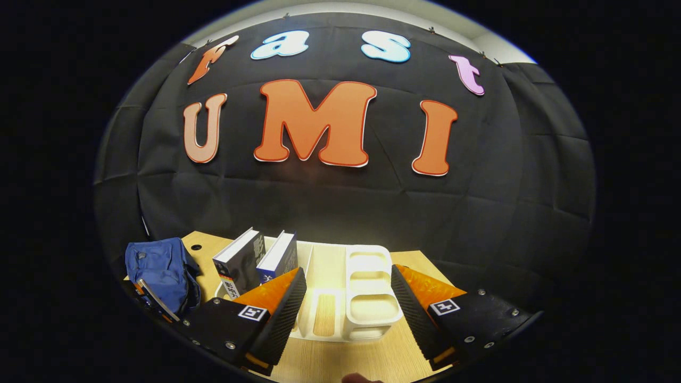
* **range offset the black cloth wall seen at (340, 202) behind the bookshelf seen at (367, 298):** 31 cm
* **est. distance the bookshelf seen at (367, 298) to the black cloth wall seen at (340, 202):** 36 cm
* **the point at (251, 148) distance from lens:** 47 cm
